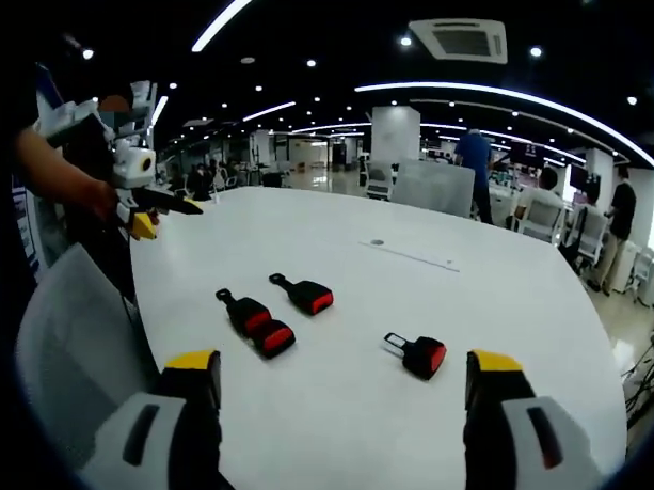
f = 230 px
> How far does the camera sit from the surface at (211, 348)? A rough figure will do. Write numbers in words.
two hundred sixty-nine millimetres
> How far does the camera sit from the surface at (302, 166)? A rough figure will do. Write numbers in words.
six thousand eighty millimetres
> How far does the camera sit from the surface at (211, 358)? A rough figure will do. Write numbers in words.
ninety-four millimetres
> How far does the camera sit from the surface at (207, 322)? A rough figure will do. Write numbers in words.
three hundred nineteen millimetres
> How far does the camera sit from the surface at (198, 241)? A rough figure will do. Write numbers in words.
six hundred fifty-five millimetres
